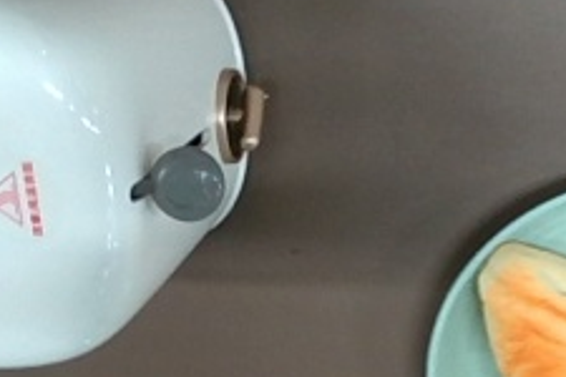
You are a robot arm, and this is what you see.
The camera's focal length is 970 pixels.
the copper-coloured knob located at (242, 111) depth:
15.9 in
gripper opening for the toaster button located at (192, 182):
1.0 in
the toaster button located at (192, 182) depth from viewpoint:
12.0 in
